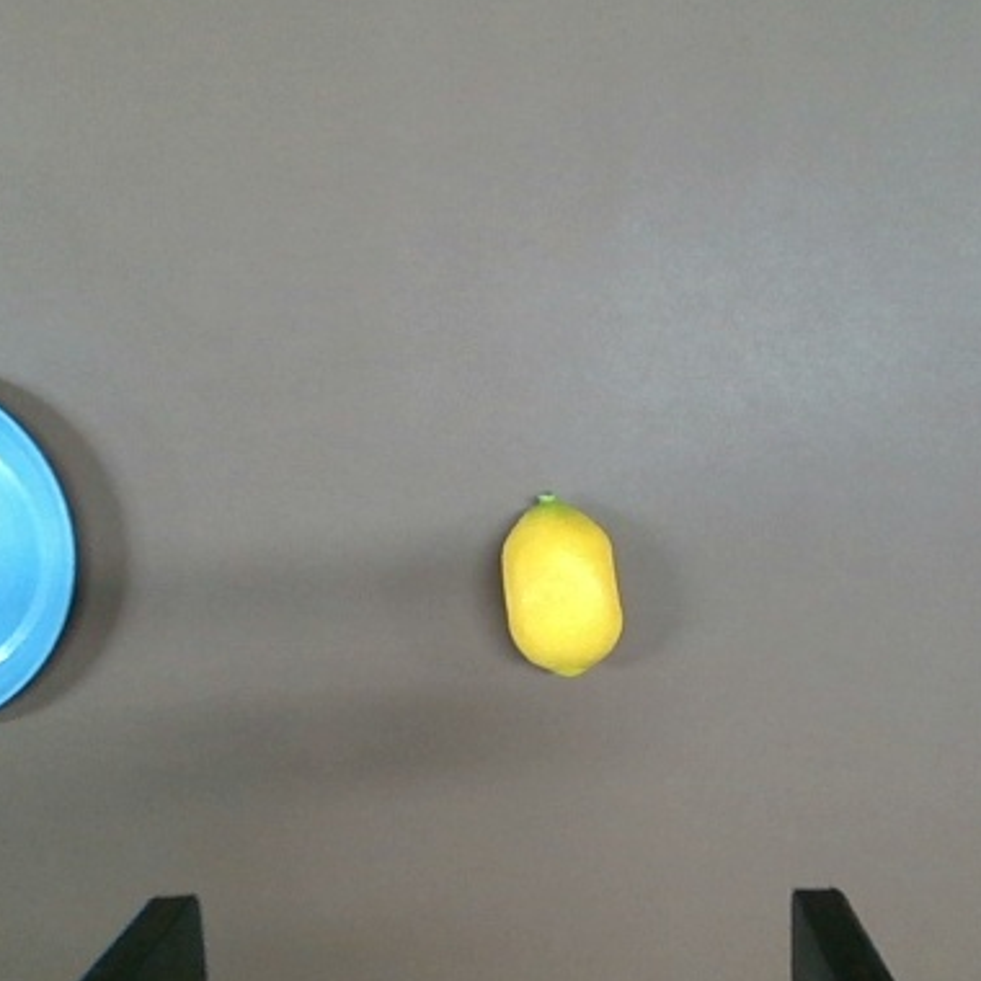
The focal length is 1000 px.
| the lemon len | 9.2 centimetres |
